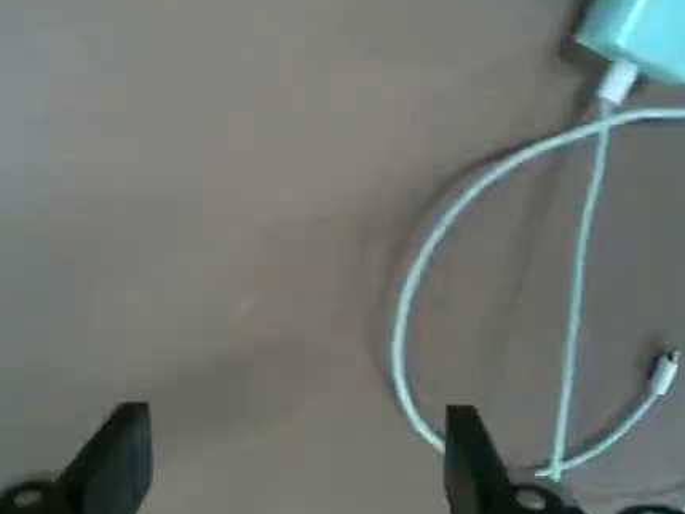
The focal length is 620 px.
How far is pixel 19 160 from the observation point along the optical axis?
0.752ft

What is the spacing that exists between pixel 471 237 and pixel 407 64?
0.251 feet

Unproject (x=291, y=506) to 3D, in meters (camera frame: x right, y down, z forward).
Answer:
(-0.024, 0.116, 0.295)

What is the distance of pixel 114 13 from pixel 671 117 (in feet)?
0.74

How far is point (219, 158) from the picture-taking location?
239 mm

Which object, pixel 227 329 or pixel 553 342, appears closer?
pixel 227 329

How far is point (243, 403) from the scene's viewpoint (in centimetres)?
27.4

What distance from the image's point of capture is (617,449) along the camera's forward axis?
30.7 centimetres

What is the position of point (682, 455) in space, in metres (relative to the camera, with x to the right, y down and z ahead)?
(0.169, 0.099, 0.314)

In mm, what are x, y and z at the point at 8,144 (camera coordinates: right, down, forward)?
(-125, -42, 227)

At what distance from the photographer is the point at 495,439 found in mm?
297

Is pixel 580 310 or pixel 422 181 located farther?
pixel 580 310

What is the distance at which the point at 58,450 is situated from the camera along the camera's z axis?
0.888 feet

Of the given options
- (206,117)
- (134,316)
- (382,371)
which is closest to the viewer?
(206,117)

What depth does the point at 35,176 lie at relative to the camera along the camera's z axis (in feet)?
0.76

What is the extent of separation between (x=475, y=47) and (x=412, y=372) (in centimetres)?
14.1

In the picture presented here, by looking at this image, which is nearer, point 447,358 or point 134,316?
point 134,316

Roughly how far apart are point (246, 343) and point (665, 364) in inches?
7.61

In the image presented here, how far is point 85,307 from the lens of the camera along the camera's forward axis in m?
0.25

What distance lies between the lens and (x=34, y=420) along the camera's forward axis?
0.867 ft

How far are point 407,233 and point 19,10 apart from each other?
168mm

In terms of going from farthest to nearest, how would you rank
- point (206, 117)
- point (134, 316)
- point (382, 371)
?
point (382, 371)
point (134, 316)
point (206, 117)

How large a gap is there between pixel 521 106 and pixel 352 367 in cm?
13.1
